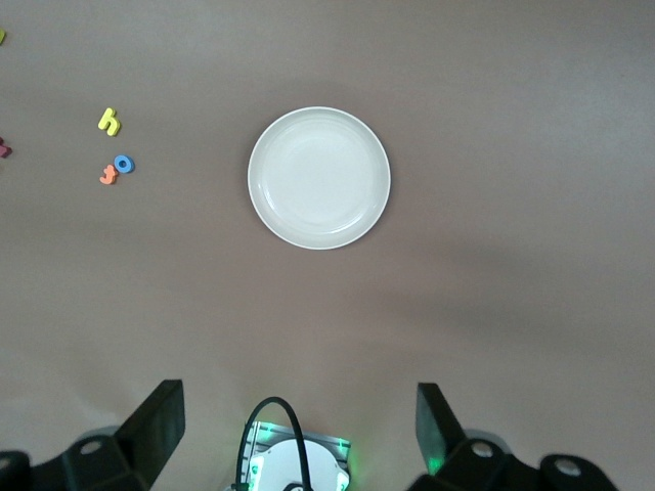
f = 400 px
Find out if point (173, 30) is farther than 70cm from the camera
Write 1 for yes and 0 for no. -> 0
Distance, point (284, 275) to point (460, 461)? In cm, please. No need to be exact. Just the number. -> 53
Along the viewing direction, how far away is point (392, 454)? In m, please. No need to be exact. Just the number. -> 0.72
